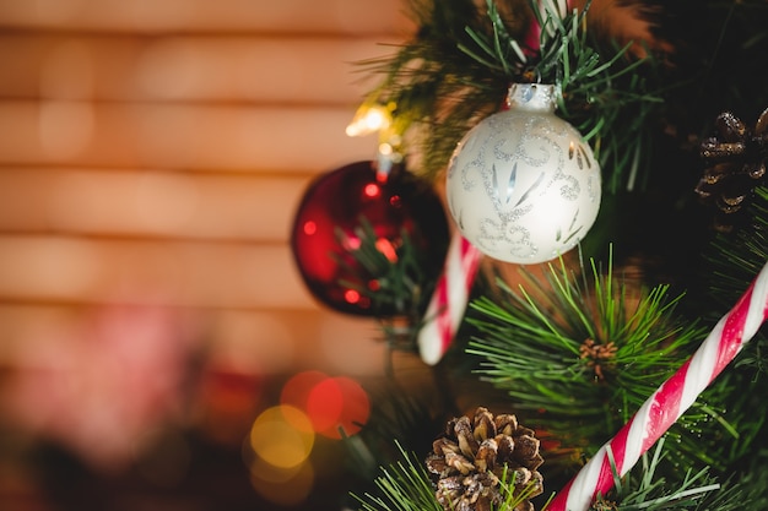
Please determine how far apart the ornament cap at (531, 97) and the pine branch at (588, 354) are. Roughly 10.2cm.
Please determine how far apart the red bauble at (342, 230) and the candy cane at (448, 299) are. Roughly 8.0cm.
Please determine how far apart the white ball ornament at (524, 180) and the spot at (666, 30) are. Roughly 12.2cm.
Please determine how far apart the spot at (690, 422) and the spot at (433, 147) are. Roughly 15.8cm.
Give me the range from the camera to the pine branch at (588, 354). It's 46.9cm away.
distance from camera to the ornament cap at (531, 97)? Roughly 44.8cm.
